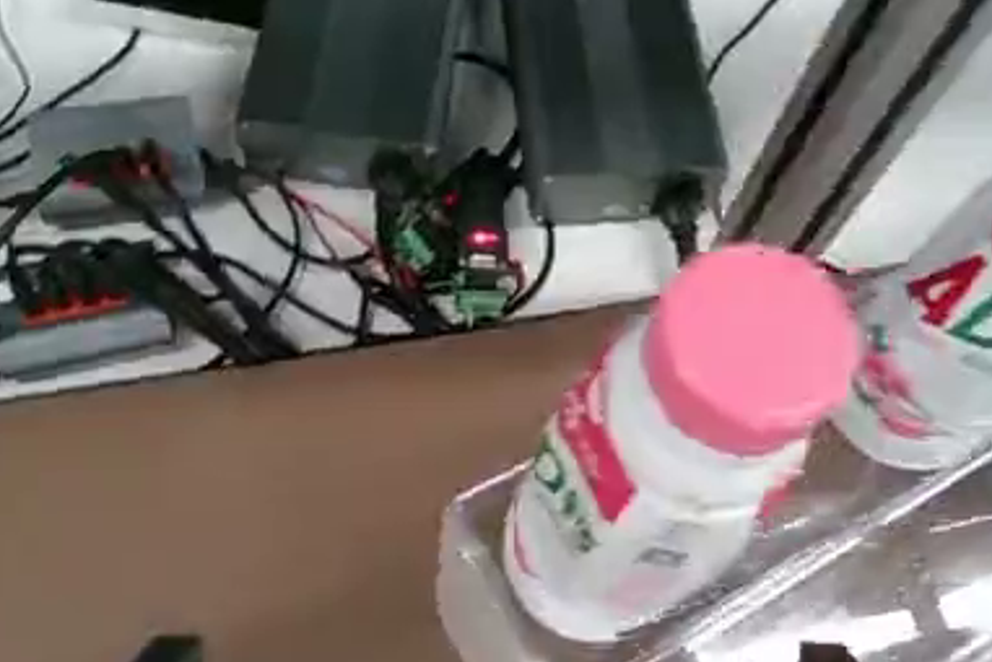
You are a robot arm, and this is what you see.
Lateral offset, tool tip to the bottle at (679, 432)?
right by 0.031 m
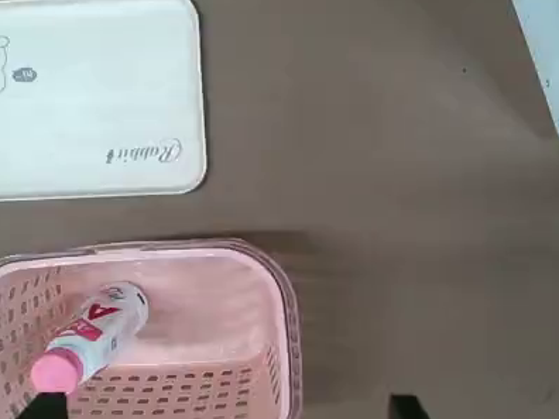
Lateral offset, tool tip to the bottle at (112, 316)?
left by 0.146 m
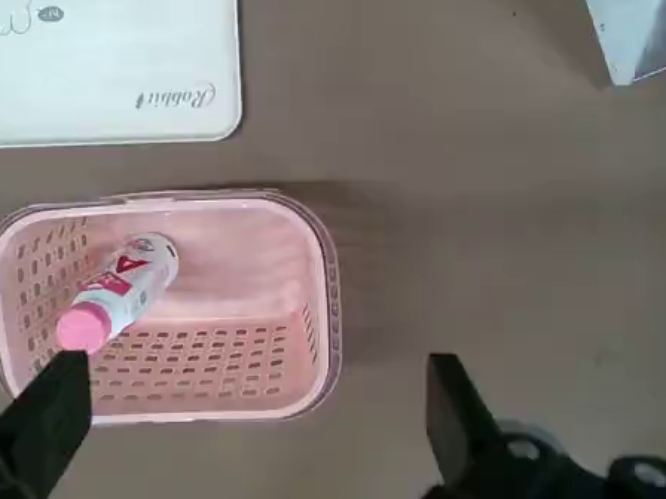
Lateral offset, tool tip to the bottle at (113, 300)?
left by 0.147 m
